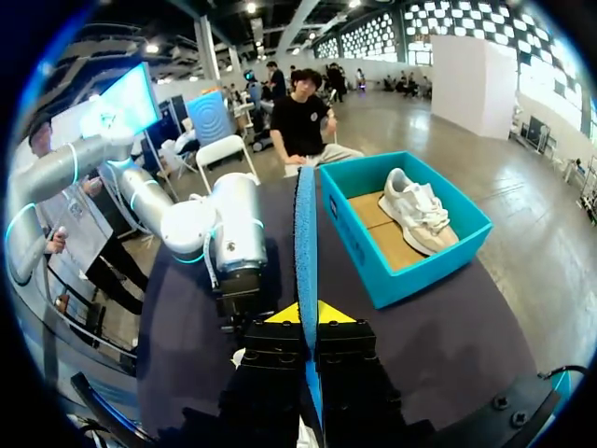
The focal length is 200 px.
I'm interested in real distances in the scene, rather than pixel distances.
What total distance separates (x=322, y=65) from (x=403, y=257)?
7.15 m

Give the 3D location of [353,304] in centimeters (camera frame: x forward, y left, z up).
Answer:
(38.1, -8.6, -15.6)

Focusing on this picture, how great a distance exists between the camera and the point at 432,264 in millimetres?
286

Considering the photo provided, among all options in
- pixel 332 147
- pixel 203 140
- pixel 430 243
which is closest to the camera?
pixel 430 243

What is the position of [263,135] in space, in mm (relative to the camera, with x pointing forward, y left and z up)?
(3224, 879, 1712)

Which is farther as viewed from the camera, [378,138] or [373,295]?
[378,138]

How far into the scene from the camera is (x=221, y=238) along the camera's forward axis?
32.0 cm

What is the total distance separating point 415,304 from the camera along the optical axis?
13.96 inches

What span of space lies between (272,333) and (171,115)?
531.3 centimetres

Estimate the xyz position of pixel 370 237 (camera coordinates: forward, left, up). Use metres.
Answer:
(0.323, -0.100, -0.013)

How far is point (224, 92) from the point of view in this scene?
2383 millimetres

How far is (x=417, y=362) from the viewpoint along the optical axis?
0.27 meters

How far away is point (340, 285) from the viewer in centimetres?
41.9

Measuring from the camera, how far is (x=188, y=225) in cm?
30.8

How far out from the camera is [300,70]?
1.12 m

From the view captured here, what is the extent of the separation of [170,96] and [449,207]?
5.90 m

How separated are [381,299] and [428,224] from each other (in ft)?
0.70

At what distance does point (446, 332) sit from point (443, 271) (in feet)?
0.44

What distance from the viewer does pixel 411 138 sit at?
2.97 metres

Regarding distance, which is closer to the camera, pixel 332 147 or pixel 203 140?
pixel 332 147

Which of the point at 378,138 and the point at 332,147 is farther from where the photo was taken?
the point at 378,138

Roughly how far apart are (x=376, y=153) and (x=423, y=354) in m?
2.78

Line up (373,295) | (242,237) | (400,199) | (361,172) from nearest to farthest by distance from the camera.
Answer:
(242,237)
(373,295)
(400,199)
(361,172)
